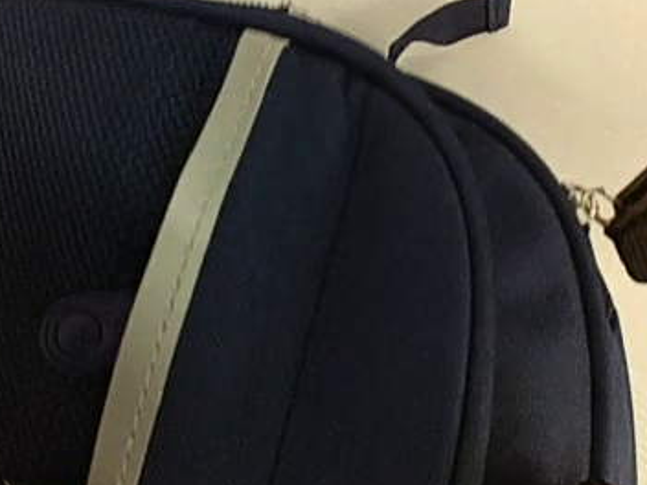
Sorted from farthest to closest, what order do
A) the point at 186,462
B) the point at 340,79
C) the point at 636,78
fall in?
1. the point at 636,78
2. the point at 340,79
3. the point at 186,462

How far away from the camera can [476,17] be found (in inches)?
12.43

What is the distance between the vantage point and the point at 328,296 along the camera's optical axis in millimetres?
106

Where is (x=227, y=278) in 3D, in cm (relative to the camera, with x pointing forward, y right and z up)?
(10.3, -1.6, -0.6)

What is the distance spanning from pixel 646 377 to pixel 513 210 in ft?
0.635

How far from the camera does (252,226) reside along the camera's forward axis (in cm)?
10.6

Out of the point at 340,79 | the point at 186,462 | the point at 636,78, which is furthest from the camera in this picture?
the point at 636,78

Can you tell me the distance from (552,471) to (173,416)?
67 millimetres

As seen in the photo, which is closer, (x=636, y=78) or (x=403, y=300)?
(x=403, y=300)

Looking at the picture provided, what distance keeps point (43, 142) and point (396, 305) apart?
72 mm

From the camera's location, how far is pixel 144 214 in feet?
0.354

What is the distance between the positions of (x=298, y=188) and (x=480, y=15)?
251mm

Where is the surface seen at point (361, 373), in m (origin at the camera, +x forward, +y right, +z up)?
(0.100, 0.006, -0.021)

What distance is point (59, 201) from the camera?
0.353 ft

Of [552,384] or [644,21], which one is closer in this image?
[552,384]

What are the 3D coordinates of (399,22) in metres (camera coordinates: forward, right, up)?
(0.316, 0.041, 0.116)

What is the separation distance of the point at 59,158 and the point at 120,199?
0.050ft

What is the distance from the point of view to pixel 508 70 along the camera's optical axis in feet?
1.015

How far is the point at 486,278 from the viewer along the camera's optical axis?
10.4 centimetres

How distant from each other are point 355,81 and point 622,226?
68mm

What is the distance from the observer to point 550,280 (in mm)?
116

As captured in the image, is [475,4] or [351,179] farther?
[475,4]

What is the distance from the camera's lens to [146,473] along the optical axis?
0.302 feet
